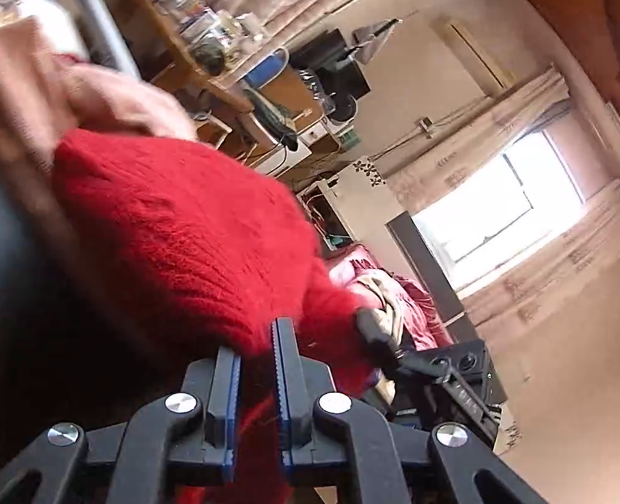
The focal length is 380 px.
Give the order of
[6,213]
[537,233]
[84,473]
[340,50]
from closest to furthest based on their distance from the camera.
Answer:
[84,473] < [6,213] < [340,50] < [537,233]

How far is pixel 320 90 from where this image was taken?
2.340m

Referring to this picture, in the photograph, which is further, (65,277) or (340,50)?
(340,50)

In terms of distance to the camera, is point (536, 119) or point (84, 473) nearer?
point (84, 473)

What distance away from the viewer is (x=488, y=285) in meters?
2.900

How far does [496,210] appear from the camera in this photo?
2921 mm

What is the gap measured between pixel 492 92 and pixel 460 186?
86.7cm

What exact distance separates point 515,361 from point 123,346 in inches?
127.72

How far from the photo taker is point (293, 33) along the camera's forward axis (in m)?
1.568

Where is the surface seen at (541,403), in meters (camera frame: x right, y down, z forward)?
(2.020, 1.305, 2.652)

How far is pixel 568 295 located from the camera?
265.9cm

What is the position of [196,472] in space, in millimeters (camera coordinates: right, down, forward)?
(-21, 45, 65)

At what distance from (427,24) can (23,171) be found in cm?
334.5

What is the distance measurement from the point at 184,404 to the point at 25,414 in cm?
19.7

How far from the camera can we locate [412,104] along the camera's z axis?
2.927 m

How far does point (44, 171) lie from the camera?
27.3cm

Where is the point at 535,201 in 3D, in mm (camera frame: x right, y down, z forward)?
(1959, -385, 2846)

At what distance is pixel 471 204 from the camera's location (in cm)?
294.5

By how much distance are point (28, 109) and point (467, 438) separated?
0.398 metres

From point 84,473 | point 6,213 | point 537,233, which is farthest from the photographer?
point 537,233

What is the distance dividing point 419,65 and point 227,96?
7.393 feet

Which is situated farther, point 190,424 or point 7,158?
point 7,158

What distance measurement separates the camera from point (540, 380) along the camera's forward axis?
2.684 metres
